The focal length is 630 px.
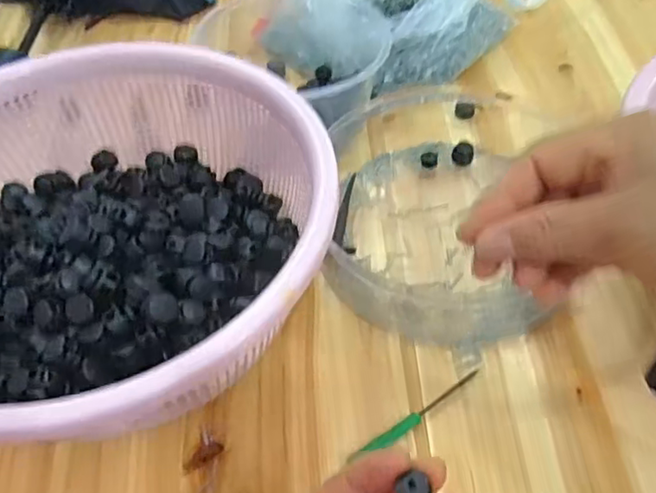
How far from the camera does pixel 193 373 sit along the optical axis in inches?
11.32

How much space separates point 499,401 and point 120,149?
0.38 meters

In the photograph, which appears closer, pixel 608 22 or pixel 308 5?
pixel 308 5

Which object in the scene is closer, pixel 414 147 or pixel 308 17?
pixel 414 147

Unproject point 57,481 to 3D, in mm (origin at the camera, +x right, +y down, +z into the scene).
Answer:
(-153, 134, 361)

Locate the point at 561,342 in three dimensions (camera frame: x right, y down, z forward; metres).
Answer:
(0.150, 0.061, 0.391)

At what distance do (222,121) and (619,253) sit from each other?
15.59 inches

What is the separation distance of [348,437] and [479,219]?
16.8cm

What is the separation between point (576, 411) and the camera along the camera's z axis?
360 millimetres

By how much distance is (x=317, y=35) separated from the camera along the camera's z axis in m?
0.56

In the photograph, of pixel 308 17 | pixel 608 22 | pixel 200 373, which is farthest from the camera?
pixel 608 22

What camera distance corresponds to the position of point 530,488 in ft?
1.09

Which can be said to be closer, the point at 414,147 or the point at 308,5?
the point at 414,147

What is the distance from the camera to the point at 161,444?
14.49 inches

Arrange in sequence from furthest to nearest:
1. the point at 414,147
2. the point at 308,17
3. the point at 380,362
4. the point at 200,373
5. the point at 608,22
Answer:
the point at 608,22 → the point at 308,17 → the point at 414,147 → the point at 380,362 → the point at 200,373

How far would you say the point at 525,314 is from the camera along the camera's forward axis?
1.306 feet

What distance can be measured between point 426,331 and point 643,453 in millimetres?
147

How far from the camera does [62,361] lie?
0.34m

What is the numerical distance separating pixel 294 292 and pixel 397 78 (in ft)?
1.00

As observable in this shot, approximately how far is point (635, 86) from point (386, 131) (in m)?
0.21

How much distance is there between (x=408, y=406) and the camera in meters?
0.37

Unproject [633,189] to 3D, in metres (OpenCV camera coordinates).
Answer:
(0.111, -0.021, 0.223)

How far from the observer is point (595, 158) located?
238 mm
